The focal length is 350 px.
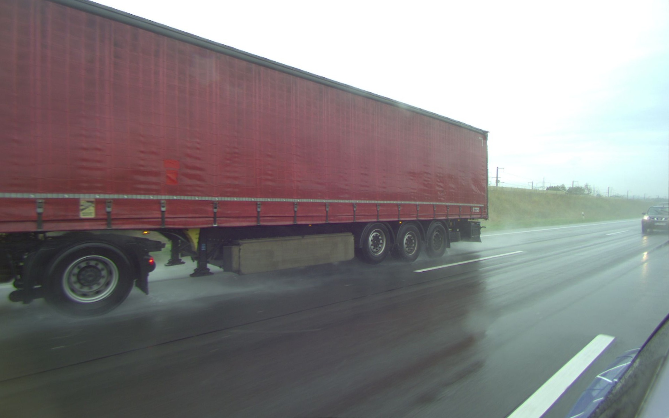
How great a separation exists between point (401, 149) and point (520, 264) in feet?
13.0

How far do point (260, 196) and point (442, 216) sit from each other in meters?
5.83

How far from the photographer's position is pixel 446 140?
1004 cm

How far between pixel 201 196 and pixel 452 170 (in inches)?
293

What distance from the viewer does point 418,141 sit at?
30.2ft

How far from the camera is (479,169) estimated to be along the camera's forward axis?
37.1 feet

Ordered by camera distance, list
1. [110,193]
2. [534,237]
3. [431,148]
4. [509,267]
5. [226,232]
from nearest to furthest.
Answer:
[110,193] → [226,232] → [509,267] → [431,148] → [534,237]

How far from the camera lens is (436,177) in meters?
9.70

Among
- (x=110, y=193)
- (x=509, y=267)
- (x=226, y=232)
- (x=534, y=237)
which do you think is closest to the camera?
(x=110, y=193)

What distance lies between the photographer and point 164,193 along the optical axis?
199 inches

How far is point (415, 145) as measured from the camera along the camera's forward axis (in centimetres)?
910

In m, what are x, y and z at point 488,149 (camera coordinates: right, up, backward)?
(5.36, 1.82, -11.71)

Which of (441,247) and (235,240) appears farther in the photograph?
(441,247)

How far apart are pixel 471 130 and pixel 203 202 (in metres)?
8.87

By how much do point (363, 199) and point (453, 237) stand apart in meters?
3.76

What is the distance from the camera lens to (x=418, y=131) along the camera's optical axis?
30.2 ft

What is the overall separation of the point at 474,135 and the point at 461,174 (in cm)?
149

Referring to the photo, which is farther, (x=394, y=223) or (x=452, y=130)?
(x=452, y=130)

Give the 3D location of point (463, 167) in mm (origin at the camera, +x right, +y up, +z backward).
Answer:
(4127, 1126, -10683)

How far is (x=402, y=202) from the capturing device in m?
8.73

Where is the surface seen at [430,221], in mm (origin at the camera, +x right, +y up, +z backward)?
(2816, -437, -9699)

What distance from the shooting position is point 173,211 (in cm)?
514

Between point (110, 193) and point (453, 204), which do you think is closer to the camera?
point (110, 193)
